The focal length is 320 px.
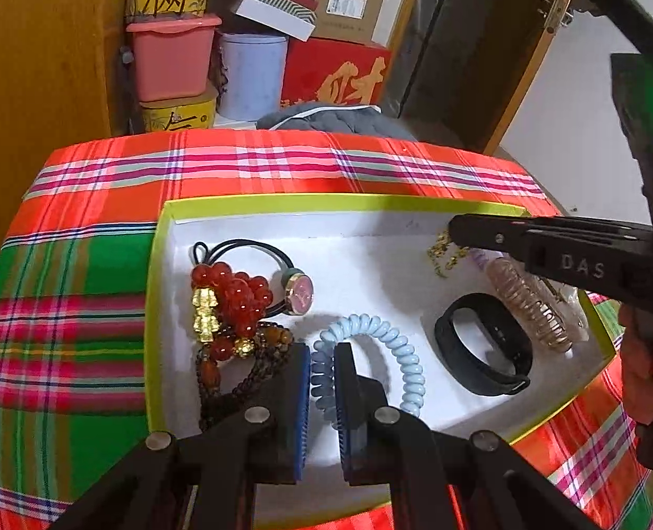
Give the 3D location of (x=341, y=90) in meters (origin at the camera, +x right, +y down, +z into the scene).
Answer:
(0.053, -0.598, 0.983)

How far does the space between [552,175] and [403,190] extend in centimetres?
176.9

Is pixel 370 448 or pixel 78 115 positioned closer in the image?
pixel 370 448

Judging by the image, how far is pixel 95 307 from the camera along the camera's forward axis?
0.136 metres

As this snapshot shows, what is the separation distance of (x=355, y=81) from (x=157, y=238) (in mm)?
1065

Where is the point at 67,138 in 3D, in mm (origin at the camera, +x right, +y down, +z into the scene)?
(-442, -218, 385)

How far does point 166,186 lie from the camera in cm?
20.3

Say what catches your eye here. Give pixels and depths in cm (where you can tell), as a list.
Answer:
- pale blue coil hair tie [396,348]
- pink disc [300,295]: 15.7 cm
- chain [440,251]
- white tray [244,207]: 16.8 cm
- plaid-covered table [66,301]: 13.2 cm

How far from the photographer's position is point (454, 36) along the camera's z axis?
136.8 cm

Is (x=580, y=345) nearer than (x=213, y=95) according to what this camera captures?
Yes

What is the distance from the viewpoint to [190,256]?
0.165 m

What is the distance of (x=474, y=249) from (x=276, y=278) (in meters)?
0.151

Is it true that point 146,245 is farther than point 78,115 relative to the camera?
No

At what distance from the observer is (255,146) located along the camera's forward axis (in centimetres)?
25.6

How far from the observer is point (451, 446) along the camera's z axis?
0.228ft

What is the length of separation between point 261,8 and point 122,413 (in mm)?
842

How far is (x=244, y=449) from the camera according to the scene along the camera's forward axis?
0.214 ft

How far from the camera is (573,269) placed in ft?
0.298
